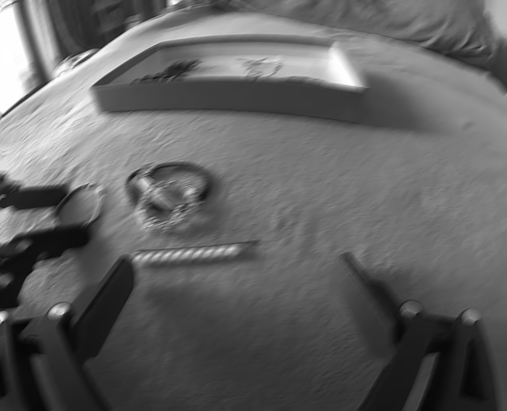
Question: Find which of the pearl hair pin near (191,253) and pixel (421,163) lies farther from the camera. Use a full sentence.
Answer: Seen from the camera, of the pearl hair pin near (191,253) and pixel (421,163) the further one is pixel (421,163).

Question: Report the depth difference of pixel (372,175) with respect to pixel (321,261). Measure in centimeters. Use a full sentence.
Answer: Measured from the camera, pixel (372,175) sits behind pixel (321,261) by 4.3 cm.

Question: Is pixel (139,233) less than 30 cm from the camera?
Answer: Yes.

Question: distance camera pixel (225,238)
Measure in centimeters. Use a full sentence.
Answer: Pixel (225,238) lies at roughly 13.5 cm from the camera.

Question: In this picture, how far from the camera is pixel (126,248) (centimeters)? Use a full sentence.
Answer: The distance from the camera to pixel (126,248) is 12.8 cm.

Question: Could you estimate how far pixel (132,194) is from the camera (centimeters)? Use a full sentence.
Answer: In this image, the depth of pixel (132,194) is roughly 15.3 cm.

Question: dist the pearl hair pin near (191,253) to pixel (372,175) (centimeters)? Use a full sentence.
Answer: The Euclidean distance from the pearl hair pin near (191,253) to pixel (372,175) measures 13.6 cm.

